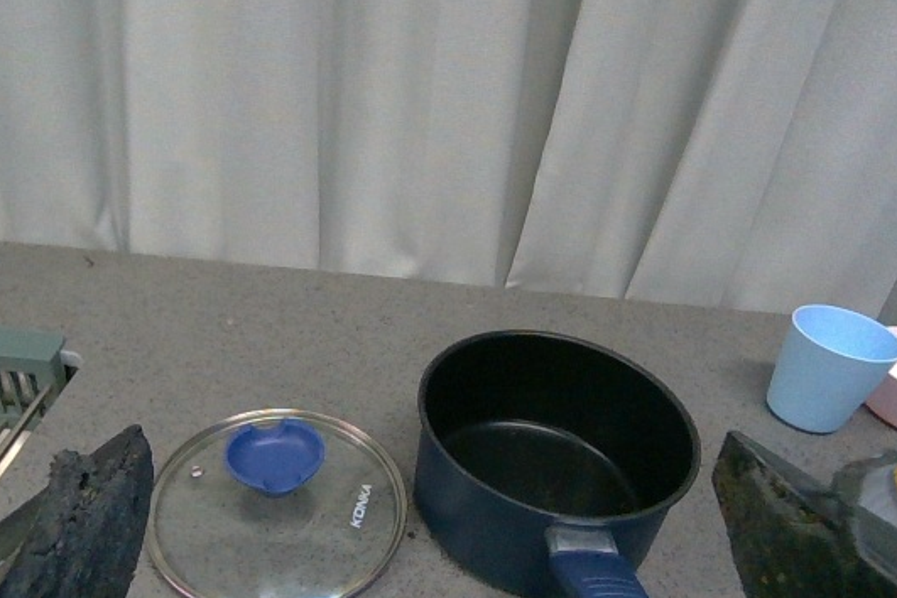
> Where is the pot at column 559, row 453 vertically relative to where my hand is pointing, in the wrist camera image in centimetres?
Down: 26.5 cm.
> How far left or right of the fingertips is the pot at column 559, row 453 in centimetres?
Right: 13.5 cm.
